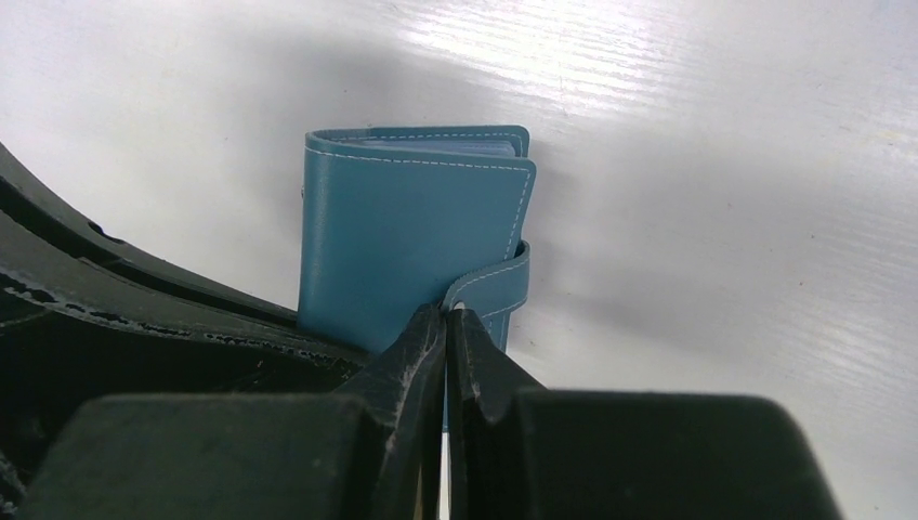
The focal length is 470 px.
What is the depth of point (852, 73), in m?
0.157
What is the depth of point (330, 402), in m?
0.039
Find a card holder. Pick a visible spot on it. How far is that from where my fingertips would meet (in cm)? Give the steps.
Where the fingertips would meet: at (447, 315), depth ≈ 14.9 cm
Card holder: at (402, 239), depth ≈ 13.7 cm
Ahead = object depth - fingertip depth = 13.7 - 14.9 = -1.2 cm
Right of the fingertips ≈ -1.3 cm
Down from the fingertips ≈ -2.4 cm
Distance = √(ahead² + right² + down²) = √((-1.2)² + (-1.3)² + (-2.4)²) = 3.0 cm
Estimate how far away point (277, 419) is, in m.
0.033
